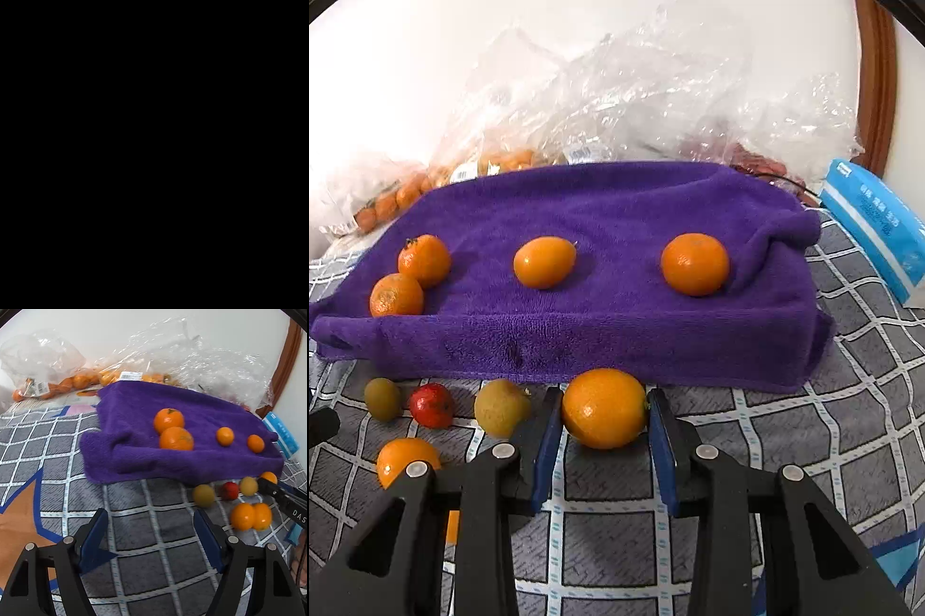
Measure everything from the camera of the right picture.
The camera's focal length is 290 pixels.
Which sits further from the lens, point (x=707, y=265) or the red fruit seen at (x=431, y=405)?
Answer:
Point (x=707, y=265).
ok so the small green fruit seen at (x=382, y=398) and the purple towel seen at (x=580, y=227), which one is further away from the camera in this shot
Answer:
The purple towel.
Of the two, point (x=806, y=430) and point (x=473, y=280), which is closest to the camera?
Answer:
Point (x=806, y=430).
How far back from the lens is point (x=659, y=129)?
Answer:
10.3 in.
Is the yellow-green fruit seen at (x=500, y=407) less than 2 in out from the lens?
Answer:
No.
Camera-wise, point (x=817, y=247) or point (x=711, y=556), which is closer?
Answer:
Point (x=711, y=556).
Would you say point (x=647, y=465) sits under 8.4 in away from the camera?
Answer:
Yes.
